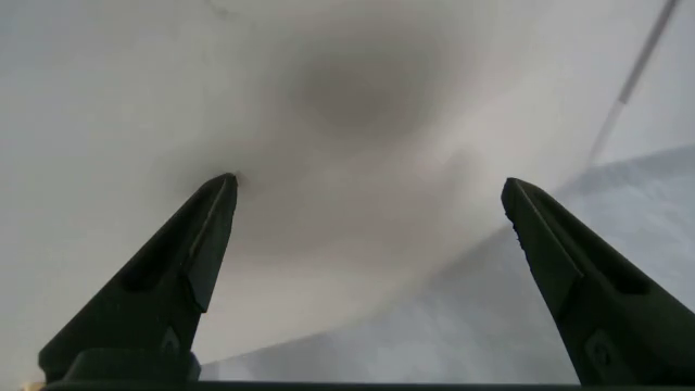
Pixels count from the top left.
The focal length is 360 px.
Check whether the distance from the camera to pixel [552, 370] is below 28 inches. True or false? true
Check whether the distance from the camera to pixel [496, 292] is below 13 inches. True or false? false
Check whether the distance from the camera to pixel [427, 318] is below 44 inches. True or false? true
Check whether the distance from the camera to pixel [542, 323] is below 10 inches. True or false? false
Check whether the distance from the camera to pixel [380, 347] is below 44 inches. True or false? true
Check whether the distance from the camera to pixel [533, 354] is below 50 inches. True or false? true
